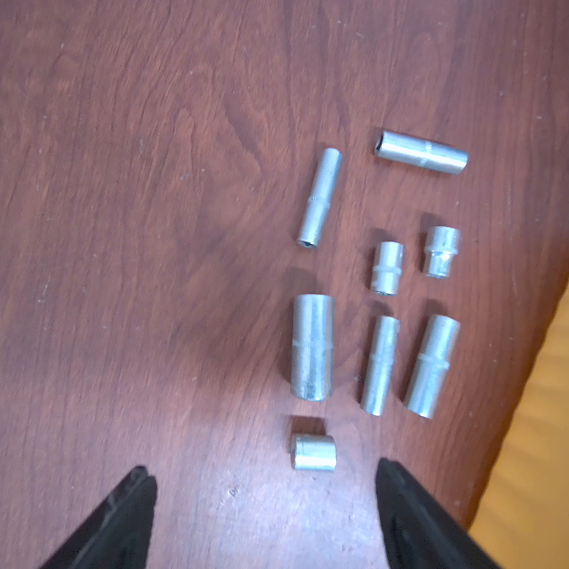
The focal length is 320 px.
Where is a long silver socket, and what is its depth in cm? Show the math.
Location: (432, 364)
Opposite edges: (417, 413), (447, 317)
Span in pixels = √((447 - 417)² + (413 - 317)²) = 101 px
Actual span ≈ 4.7 cm
Depth = focal length · actual span / span in pixels = 320 · 4.7 / 101 = 14.9 cm
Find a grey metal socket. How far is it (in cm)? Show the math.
Location: (312, 326)
Opposite edges: (292, 347), (333, 348)
Span in pixels = √((333 - 292)² + (348 - 347)²) = 41 px
Actual span ≈ 1.9 cm
Depth = focal length · actual span / span in pixels = 320 · 1.9 / 41 = 14.8 cm
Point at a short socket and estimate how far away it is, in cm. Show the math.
Location: (388, 257)
Opposite edges: (384, 295), (390, 242)
Span in pixels = √((390 - 384)² + (295 - 242)²) = 53 px
Actual span ≈ 2.5 cm
Depth = focal length · actual span / span in pixels = 320 · 2.5 / 53 = 15.1 cm
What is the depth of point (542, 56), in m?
0.185
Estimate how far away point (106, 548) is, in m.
0.065
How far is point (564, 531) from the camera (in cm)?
11.8
